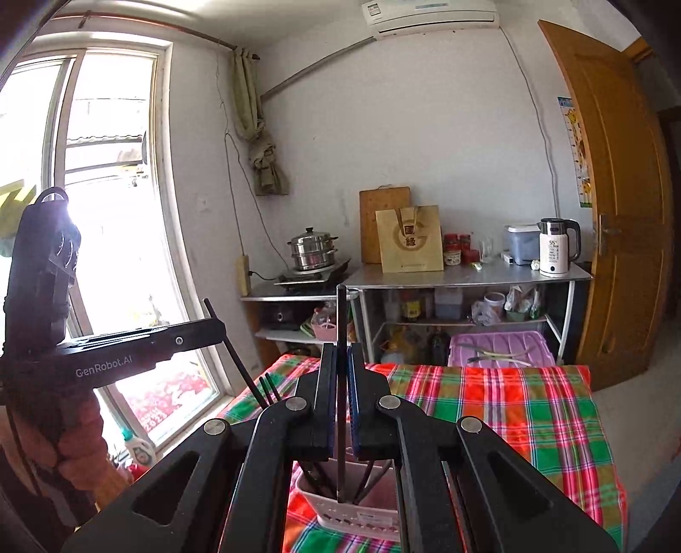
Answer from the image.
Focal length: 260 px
Q: How far from the camera would you say the white slotted utensil holder @ 361,506 is?
A. 0.19m B. 0.30m C. 0.47m
A: A.
Q: Which of the two, the plaid tablecloth @ 510,409 or the surface at 466,217, is further from the camera?
A. the plaid tablecloth @ 510,409 B. the surface at 466,217
A: B.
Q: How far away does the surface at 205,343 sit from the point where this was shot?
A. 0.24m B. 0.11m C. 0.16m D. 0.35m
A: C.
Q: Tell me if the surface at 181,135 is beyond 0.5m from the camera.
A. No B. Yes
A: B.
Q: Please estimate how far the white slotted utensil holder @ 361,506 lies from the plaid tablecloth @ 510,409.
A. 0.59m B. 0.34m
A: B.
Q: For this image, determine the depth of the surface at 192,375.
A. 0.25m B. 1.82m C. 0.94m D. 0.49m
A: B.
